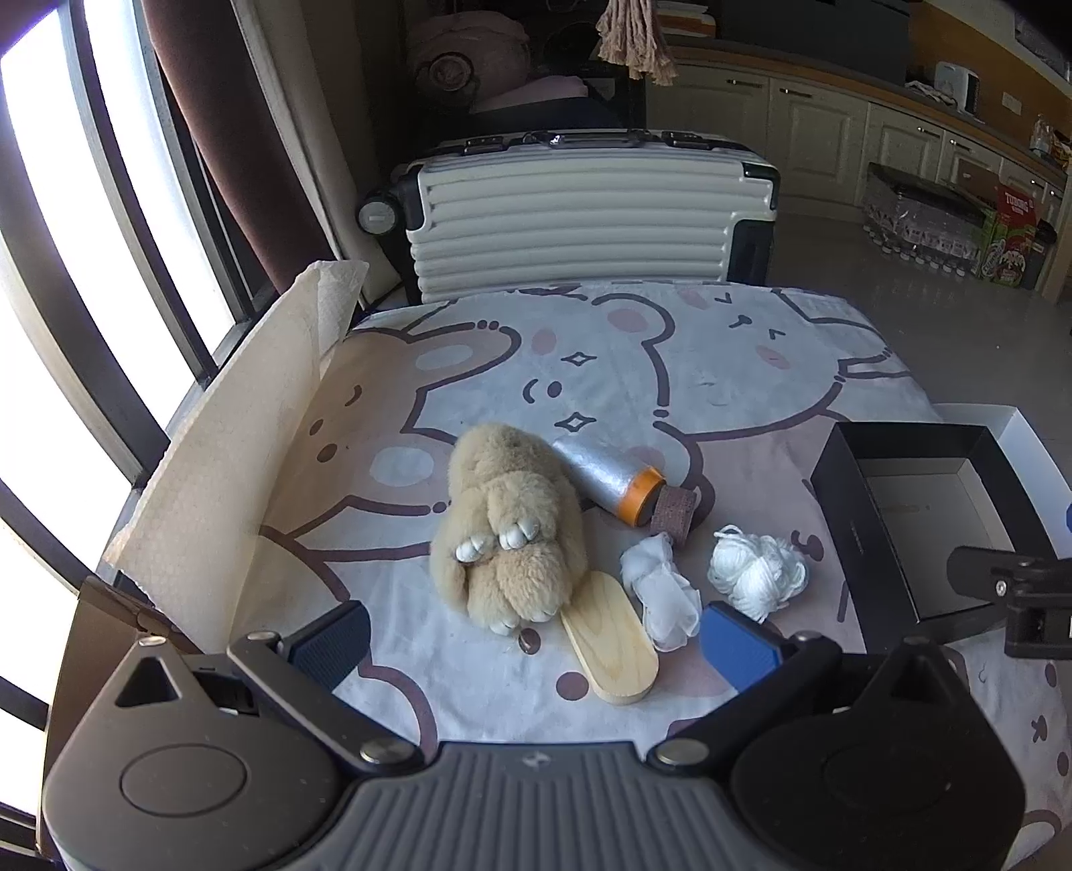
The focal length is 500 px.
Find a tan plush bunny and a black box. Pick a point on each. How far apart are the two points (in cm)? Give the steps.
Tan plush bunny: pixel (508, 561), depth ≈ 31.7 cm
Black box: pixel (902, 494), depth ≈ 37.2 cm
Offset in the image plane ≈ 36.1 cm
Depth offset = 37.2 - 31.7 = 5.5 cm
Straight-line distance = sqrt(offset in the image plane^2 + depth offset^2) = sqrt(36.1^2 + 5.5^2) = 36.5 cm
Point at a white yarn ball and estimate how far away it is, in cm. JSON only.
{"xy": [757, 573], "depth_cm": 30.4}
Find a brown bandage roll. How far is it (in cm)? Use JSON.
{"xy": [675, 503], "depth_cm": 34.5}
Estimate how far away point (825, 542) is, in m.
0.355
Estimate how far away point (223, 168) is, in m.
0.388
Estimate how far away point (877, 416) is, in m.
0.440
